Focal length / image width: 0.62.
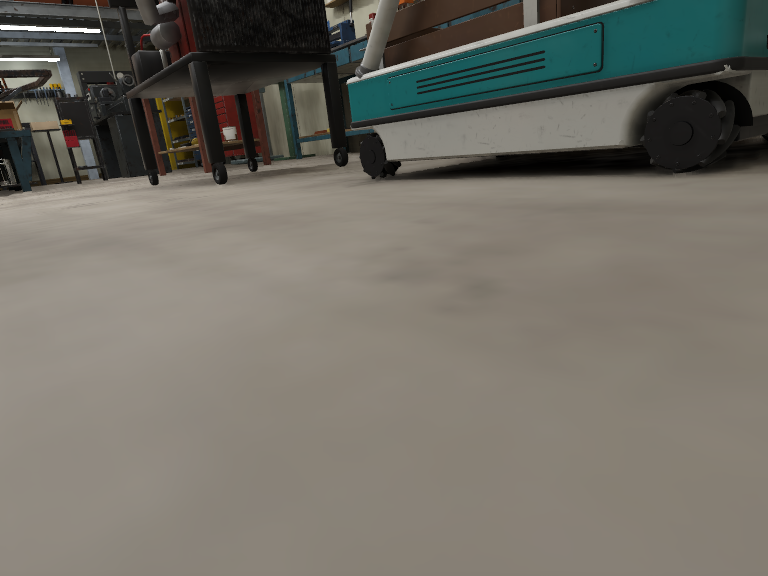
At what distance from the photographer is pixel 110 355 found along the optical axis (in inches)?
9.97

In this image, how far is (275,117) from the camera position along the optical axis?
6.571m

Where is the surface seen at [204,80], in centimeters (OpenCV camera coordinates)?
(-62.7, -72.5, 170.7)

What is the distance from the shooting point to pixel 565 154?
51.59 inches

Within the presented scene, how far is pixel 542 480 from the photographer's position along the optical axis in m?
0.129

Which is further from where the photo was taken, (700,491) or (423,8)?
(423,8)

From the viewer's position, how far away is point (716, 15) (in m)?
0.595

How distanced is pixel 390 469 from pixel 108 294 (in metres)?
0.326

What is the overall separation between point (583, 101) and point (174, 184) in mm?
2071

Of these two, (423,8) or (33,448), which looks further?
(423,8)

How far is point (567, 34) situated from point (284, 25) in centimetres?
141.8

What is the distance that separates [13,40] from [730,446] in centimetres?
1072.3

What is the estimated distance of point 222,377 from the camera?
213mm

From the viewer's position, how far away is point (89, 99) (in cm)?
680.2

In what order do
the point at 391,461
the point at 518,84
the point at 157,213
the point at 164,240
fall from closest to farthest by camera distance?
the point at 391,461
the point at 164,240
the point at 518,84
the point at 157,213

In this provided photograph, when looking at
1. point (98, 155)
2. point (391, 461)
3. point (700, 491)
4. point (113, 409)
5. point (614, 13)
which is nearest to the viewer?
point (700, 491)

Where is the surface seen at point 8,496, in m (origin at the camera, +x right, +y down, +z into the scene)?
(-0.114, 0.063, 0.149)

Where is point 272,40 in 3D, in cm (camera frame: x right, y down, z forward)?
(-41.6, -92.3, 182.3)

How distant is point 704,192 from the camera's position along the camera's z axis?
51.8 cm

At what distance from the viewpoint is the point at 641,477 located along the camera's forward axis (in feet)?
0.415

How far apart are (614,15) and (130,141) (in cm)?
631.2

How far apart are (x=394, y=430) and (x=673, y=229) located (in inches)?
12.72

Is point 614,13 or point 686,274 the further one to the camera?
point 614,13
